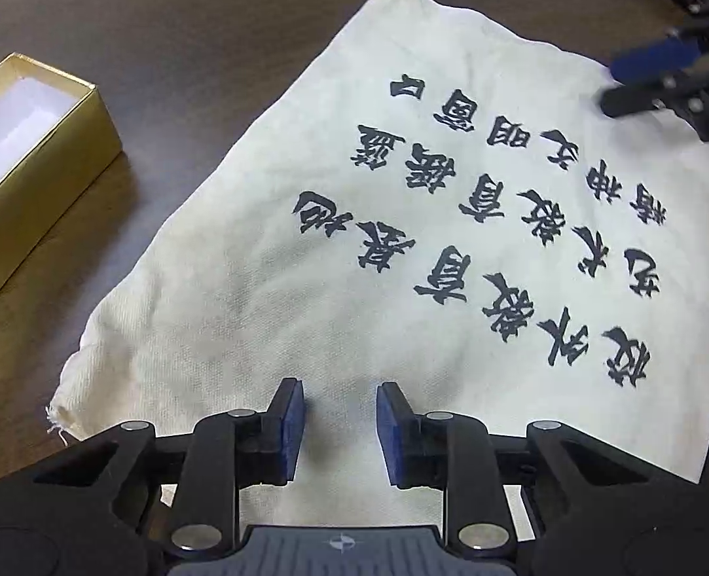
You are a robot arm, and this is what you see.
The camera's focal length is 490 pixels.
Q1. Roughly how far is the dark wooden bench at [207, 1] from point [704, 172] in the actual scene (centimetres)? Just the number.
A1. 33.9

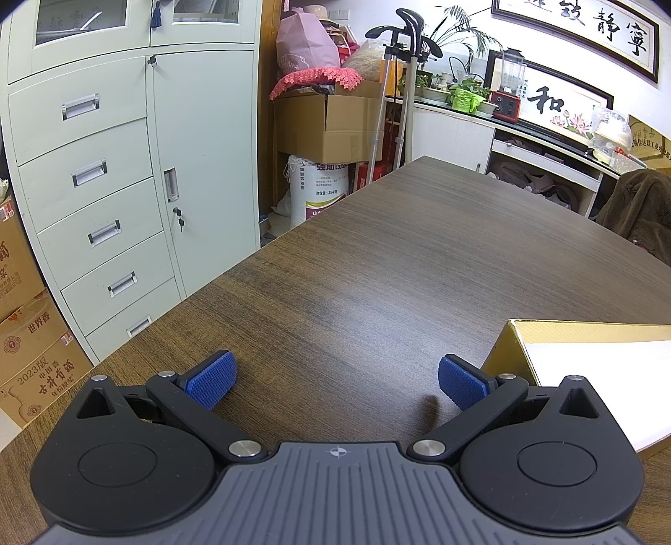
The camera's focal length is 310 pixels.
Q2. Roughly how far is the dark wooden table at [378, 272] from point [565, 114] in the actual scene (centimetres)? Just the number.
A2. 212.5

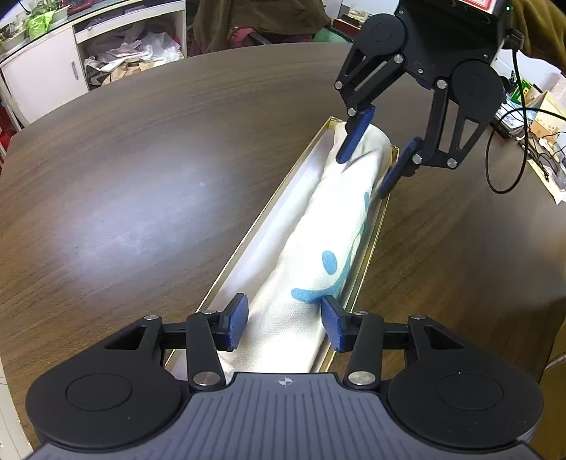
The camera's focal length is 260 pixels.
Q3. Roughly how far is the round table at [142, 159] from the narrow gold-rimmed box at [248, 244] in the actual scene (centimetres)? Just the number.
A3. 18.0

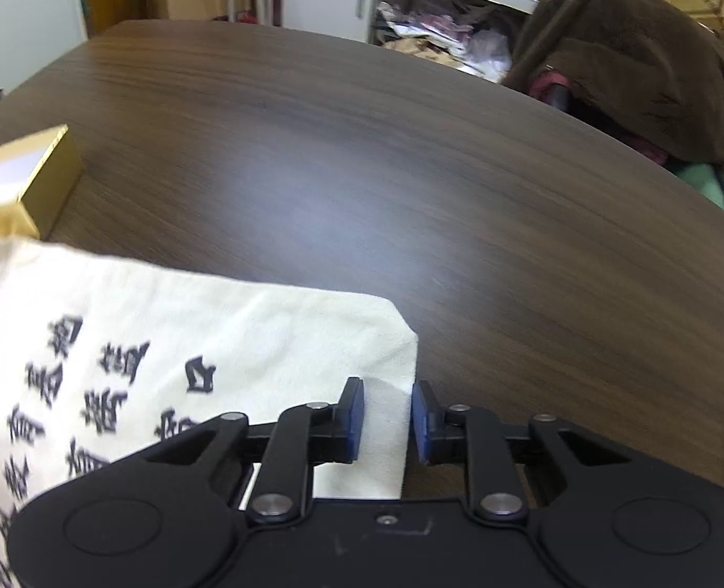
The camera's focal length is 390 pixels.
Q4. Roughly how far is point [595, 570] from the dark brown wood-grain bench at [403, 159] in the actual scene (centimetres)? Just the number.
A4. 27.8

